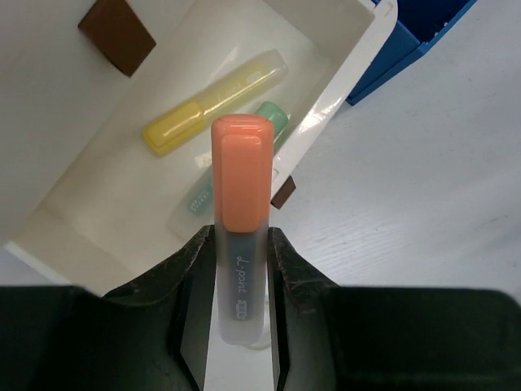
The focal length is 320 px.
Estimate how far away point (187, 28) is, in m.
0.24
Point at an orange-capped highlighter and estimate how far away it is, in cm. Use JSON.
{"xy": [241, 136], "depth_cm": 11.6}
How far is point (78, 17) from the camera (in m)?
0.11
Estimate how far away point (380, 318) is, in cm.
3.2
